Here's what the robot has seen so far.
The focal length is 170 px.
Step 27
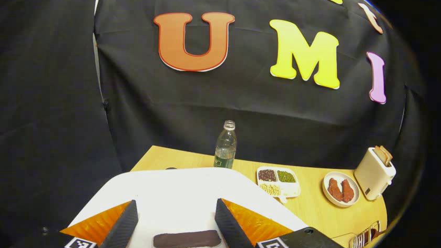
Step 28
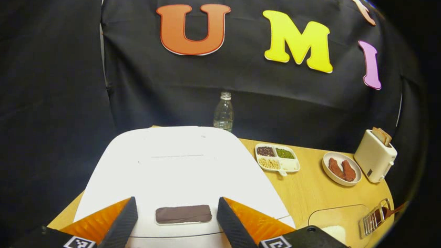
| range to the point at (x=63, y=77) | 40.6 cm |
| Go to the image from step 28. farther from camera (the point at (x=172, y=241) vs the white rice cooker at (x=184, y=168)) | the white rice cooker at (x=184, y=168) |
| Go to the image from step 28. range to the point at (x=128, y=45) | 56.7 cm |
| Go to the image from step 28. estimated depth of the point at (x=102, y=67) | 56.3 cm |
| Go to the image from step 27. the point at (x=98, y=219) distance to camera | 8.1 cm |
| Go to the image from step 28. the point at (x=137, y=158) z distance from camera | 21.8 cm |
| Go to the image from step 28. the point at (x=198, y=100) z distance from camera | 67.4 cm |
